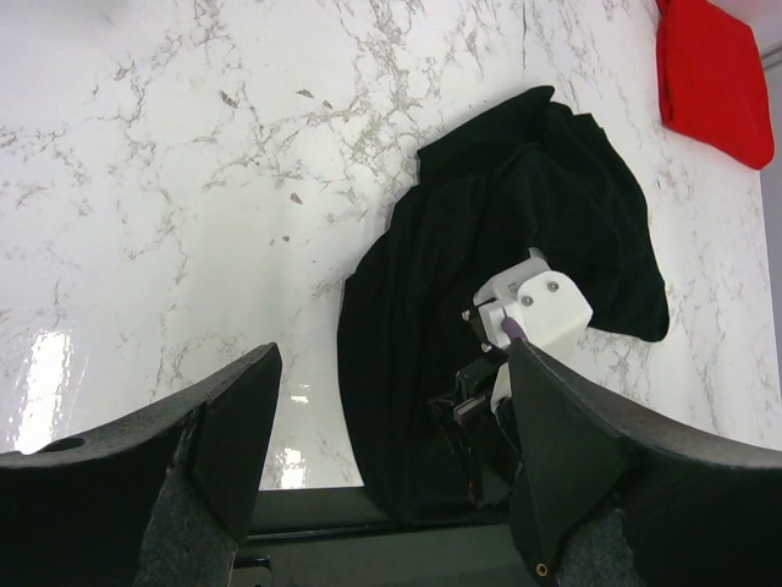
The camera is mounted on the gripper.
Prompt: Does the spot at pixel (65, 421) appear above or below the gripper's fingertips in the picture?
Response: below

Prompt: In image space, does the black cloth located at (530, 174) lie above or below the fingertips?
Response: above

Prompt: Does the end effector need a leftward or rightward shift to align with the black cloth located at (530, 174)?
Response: right

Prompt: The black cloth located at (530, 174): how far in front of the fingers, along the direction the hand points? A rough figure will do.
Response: 27 cm

